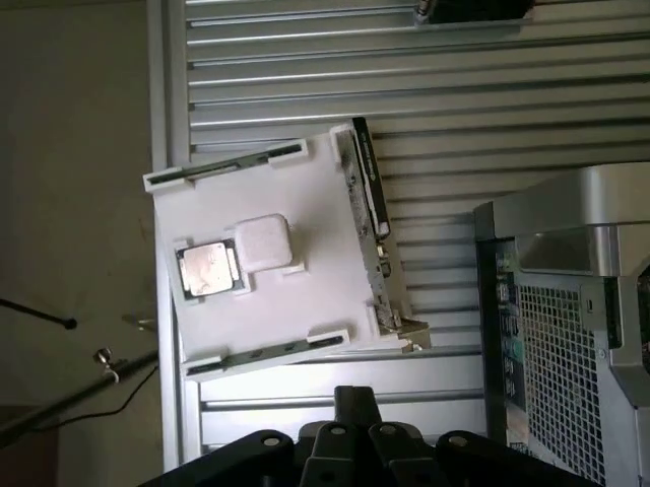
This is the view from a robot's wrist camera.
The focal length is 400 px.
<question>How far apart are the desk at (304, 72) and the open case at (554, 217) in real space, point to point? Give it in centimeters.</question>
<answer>25.9 centimeters</answer>
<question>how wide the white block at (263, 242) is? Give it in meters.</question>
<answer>0.029 meters</answer>
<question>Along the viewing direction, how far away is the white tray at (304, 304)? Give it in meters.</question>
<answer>0.358 meters</answer>
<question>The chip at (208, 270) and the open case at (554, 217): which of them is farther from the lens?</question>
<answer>the chip</answer>
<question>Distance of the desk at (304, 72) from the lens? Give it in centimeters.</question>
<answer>37.6 centimeters</answer>
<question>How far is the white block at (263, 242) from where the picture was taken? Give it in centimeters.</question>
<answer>21.7 centimeters</answer>
